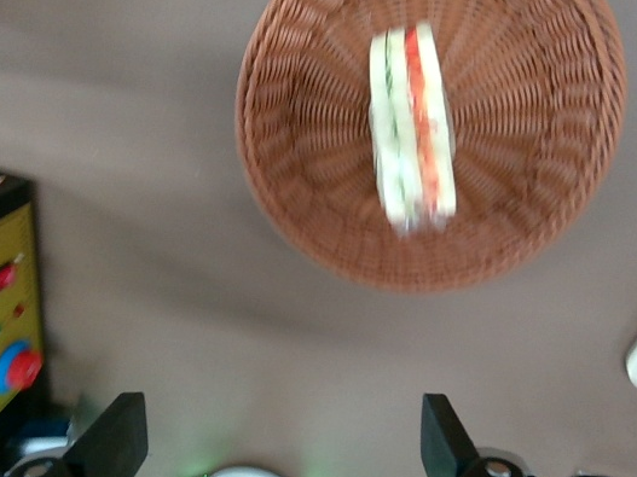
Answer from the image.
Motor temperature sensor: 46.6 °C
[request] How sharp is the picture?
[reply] Somewhat blurry and soft
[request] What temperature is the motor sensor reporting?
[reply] The motor sensor is reporting 46.6 °C.
[request] Quick one: depth of point (x=160, y=121)? No need to be exact. Reply in plain English.
[reply] I'd estimate 445 millimeters.
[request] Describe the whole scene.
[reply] A round, brown woven basket holding a wrapped sandwich with white, green and orange-red layers sits on a plain greyish surface. Two dark gripper fingers show at the bottom edge. On the left is part of a yellow and black box with red and blue round parts.
[request] Depth reading at the sandwich at pixel (x=411, y=126)? No need to be exact. Reply in plain English.
[reply] Roughly 328 millimeters from the viewpoint.
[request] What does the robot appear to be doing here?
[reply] Possibly picking or placing a sandwich
